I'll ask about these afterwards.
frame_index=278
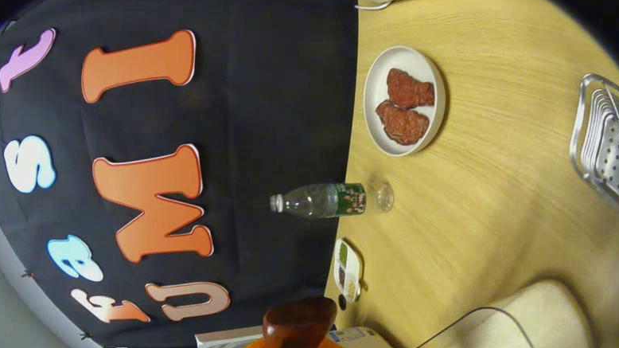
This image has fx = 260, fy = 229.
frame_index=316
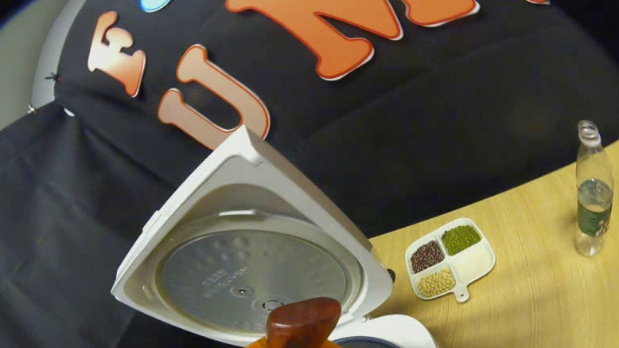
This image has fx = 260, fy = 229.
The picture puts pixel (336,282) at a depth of 0.213 m.
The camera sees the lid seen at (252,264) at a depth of 0.195 m.
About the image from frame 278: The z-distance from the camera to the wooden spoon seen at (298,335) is 0.079 m.
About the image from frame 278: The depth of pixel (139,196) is 0.580 m.
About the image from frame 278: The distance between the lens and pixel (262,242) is 0.744 m.
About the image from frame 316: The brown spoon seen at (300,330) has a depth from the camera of 0.079 m.
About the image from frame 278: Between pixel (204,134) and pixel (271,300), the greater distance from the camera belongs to pixel (271,300).
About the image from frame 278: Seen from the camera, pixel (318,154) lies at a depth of 0.684 m.
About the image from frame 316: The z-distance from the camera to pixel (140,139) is 0.680 m.
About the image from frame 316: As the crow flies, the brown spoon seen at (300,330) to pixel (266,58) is 0.509 m.
